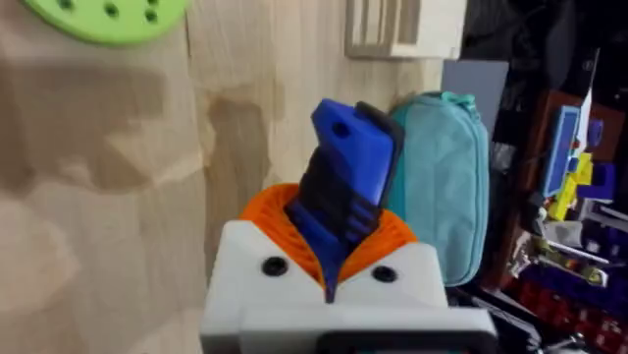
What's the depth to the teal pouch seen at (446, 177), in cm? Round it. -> 37 cm
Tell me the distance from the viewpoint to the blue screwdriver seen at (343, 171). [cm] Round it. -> 16 cm
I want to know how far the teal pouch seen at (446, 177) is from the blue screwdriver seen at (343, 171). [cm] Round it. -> 24 cm
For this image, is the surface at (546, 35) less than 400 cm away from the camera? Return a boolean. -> true
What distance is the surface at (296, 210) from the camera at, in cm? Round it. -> 17 cm
